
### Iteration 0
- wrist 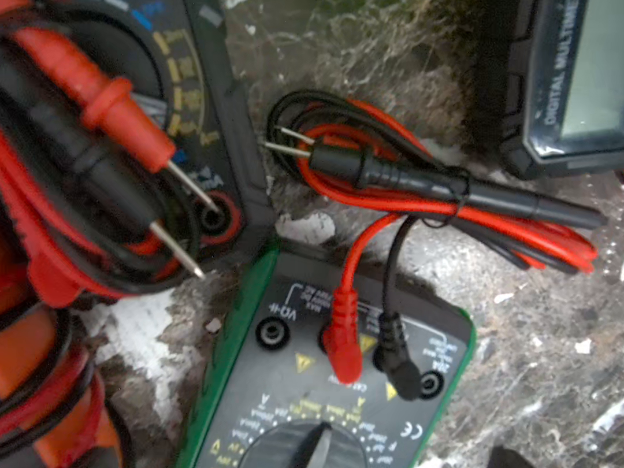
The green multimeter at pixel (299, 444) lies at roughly 123 millimetres from the camera.
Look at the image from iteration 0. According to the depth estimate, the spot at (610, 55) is 99 millimetres from the camera.
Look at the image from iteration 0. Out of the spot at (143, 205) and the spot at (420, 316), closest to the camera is the spot at (143, 205).

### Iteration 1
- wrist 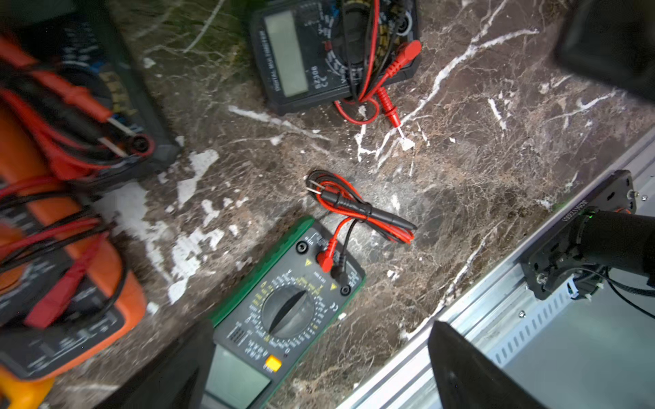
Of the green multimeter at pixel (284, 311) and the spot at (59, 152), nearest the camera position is the spot at (59, 152).
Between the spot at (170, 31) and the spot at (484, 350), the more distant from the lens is the spot at (484, 350).
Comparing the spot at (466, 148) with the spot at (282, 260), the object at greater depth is the spot at (466, 148).
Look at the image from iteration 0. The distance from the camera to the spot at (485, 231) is 119 millimetres.
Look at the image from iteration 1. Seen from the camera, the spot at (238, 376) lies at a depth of 188 millimetres.
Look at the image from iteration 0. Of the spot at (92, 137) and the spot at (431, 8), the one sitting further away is the spot at (431, 8).
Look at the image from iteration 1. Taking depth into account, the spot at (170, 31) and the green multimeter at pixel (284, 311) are 211 millimetres apart.
